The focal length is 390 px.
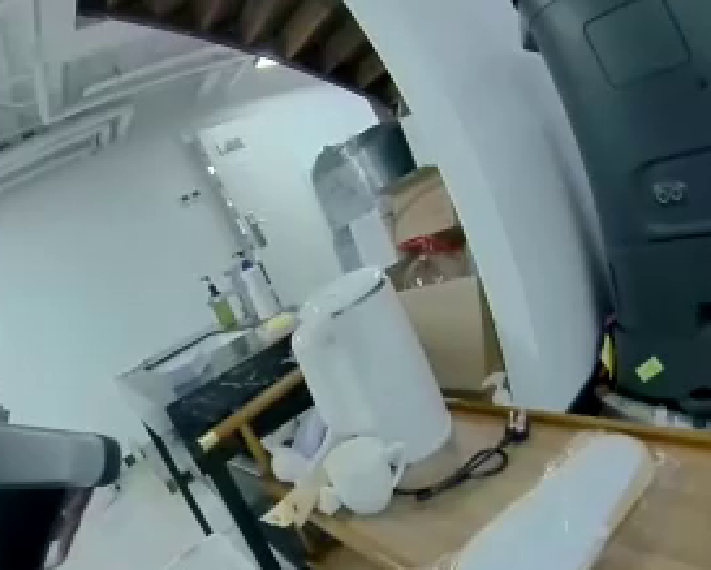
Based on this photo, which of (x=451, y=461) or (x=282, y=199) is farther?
(x=282, y=199)

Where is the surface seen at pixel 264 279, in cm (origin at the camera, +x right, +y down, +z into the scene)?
(-24.6, -2.0, 109.9)

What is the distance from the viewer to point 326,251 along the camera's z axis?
3.95 meters

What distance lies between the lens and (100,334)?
2.67 m

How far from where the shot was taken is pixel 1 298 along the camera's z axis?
2.27 meters

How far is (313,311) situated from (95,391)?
2889 millimetres

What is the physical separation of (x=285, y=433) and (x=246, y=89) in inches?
157.55

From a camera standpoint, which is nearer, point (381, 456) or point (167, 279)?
point (381, 456)

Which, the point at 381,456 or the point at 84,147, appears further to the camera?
the point at 84,147

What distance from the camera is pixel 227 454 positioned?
2.074 ft

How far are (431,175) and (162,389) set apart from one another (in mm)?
1195

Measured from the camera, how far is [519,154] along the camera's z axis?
0.95 meters

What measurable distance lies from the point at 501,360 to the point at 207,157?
332.0 cm

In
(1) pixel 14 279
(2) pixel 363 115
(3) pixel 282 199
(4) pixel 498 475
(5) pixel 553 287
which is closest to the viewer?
(4) pixel 498 475

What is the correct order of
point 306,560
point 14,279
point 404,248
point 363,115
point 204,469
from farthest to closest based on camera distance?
point 363,115 > point 14,279 > point 404,248 > point 306,560 > point 204,469

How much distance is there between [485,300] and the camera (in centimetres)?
97.0

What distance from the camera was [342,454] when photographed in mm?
507

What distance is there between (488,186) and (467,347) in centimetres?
36.0

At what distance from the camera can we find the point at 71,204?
108.56 inches

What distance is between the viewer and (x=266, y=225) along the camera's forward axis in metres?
3.71

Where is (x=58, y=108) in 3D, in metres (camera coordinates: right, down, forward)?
(-1.898, -1.397, 2.250)

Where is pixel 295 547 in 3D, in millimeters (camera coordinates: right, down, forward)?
(-89, 533, 699)

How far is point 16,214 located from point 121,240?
0.92 m
